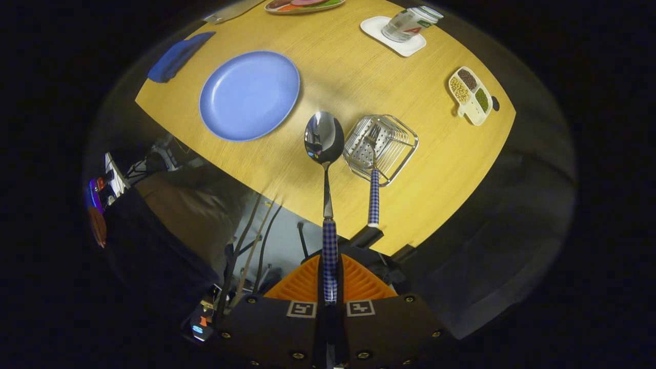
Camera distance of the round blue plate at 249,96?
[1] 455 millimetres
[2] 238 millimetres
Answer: 2
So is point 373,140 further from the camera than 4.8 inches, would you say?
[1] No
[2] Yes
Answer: 2
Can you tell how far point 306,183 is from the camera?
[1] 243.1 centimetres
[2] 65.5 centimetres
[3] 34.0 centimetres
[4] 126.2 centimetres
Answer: 3
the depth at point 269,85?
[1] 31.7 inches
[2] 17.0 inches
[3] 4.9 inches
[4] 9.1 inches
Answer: 4
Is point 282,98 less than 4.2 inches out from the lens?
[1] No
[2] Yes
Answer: 1
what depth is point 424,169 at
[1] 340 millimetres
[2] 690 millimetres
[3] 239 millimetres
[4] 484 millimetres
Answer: 1
